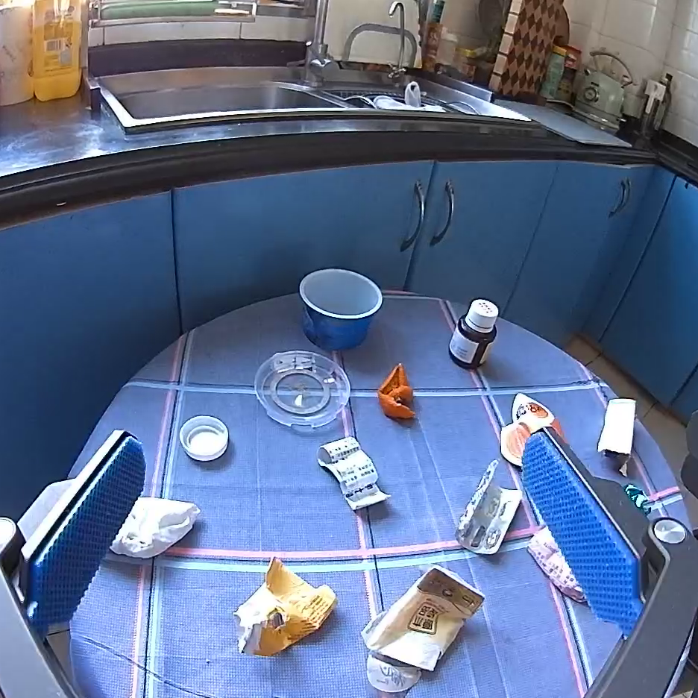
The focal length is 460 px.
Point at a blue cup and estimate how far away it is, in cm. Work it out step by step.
Position in the image: (340, 300)
Opposite edges: (303, 312), (380, 305)
Size in pixels = √((380 − 303)² + (312 − 305)²) = 77 px
Physical size ≈ 8.4 cm
Depth = focal length × physical size ÷ size in pixels = 460 × 8.4 ÷ 77 = 50.2 cm
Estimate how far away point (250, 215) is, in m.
0.506
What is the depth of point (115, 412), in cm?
37.6
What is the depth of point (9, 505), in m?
0.514
